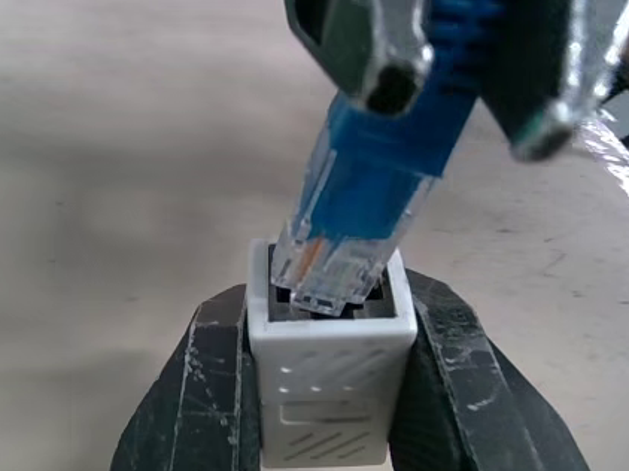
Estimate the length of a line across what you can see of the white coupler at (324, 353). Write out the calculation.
True size: about 2.0 cm
Endpoints: (252, 353), (409, 353)
Size in the image = 409 - 252 = 157 px
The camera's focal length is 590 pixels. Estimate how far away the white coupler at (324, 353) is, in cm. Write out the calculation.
Distance = focal length * true size / size in the image = 590 * 2.0 / 157 = 7.5 cm
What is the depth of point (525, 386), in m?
0.067
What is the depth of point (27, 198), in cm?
14.2
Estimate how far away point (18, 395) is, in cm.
10.5
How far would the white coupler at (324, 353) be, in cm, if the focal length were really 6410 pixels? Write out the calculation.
Distance = focal length * true size / size in the image = 6410 * 2.0 / 157 = 81.7 cm
